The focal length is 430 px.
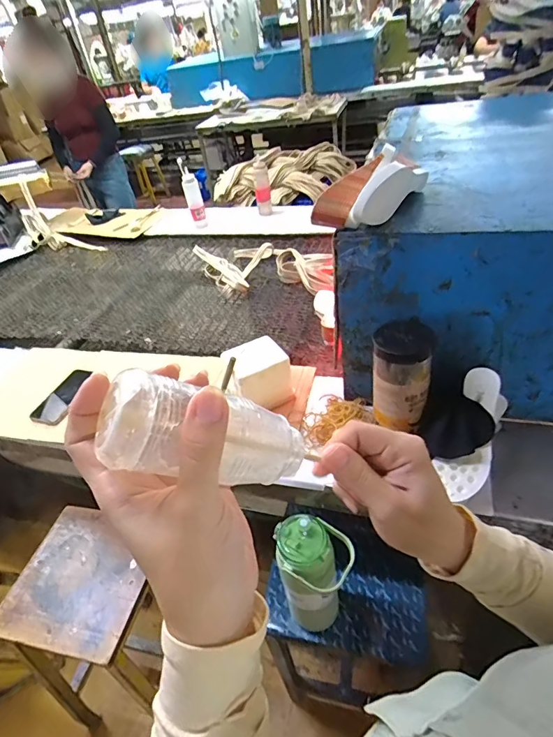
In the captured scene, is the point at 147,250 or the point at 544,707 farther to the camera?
the point at 147,250

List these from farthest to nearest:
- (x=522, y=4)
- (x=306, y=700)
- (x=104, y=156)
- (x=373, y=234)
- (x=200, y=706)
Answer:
1. (x=104, y=156)
2. (x=522, y=4)
3. (x=306, y=700)
4. (x=373, y=234)
5. (x=200, y=706)

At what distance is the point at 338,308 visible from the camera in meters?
0.725

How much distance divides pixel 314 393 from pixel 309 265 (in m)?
0.530

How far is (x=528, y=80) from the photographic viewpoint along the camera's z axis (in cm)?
150.9

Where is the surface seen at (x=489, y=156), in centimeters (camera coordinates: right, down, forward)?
(41.9, -41.7, 83.9)

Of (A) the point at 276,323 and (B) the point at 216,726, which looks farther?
(A) the point at 276,323

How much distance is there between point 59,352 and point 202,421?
1064 mm

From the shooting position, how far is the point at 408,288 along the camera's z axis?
2.193 ft

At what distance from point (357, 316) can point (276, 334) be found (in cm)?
41.0

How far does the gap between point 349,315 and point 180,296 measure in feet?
2.601

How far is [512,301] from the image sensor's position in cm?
63.8

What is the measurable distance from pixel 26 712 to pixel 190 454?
1514mm

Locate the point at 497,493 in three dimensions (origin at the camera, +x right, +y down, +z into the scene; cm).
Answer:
(34.3, 19.3, 66.0)

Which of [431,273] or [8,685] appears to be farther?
[8,685]

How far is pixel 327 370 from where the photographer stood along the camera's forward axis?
1064 millimetres

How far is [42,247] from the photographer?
70.90 inches

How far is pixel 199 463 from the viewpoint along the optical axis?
190 millimetres

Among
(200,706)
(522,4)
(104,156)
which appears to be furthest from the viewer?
(104,156)

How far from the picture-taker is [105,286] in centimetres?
146.8

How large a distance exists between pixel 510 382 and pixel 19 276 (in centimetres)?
172.3

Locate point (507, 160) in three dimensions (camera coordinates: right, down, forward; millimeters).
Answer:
(436, -391, 802)

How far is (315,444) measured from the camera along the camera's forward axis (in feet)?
2.565
